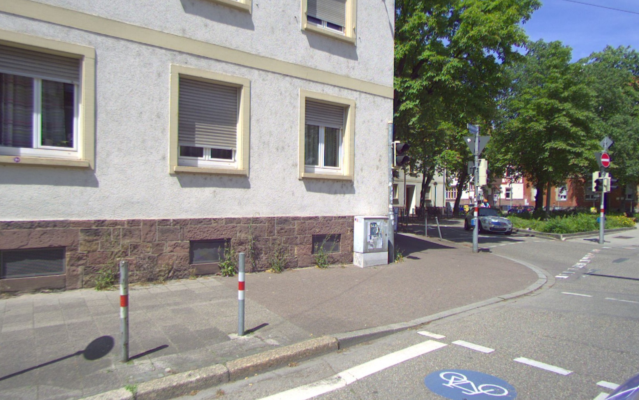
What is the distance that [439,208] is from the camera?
2013 inches

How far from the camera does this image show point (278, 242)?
7954mm

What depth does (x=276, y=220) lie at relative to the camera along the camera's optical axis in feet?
26.1

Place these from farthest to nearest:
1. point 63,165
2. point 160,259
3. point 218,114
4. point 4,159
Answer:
point 218,114 → point 160,259 → point 63,165 → point 4,159

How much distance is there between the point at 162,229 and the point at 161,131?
5.24 ft

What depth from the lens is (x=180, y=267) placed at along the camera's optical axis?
6.77m

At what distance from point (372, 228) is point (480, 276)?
2470mm

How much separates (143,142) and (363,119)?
4.99 m

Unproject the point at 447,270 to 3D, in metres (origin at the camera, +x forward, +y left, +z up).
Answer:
(9.17, -2.85, -1.53)

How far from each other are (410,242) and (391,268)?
6631 millimetres

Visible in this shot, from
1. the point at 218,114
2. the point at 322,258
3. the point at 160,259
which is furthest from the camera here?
the point at 322,258

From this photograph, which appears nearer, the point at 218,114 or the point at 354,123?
the point at 218,114

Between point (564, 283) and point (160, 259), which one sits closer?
point (160, 259)

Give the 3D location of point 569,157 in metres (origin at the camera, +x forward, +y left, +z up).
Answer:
(26.44, -15.77, 2.55)

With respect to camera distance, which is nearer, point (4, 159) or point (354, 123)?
point (4, 159)

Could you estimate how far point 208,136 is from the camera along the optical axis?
7.29m

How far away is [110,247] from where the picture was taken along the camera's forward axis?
19.8 ft

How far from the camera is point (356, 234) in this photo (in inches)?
359

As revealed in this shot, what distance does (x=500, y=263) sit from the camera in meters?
11.2

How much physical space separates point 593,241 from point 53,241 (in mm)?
20633

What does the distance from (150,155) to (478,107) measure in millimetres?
13061

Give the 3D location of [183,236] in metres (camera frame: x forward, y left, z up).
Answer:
(6.79, 2.36, -0.61)

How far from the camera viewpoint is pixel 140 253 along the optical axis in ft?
20.6
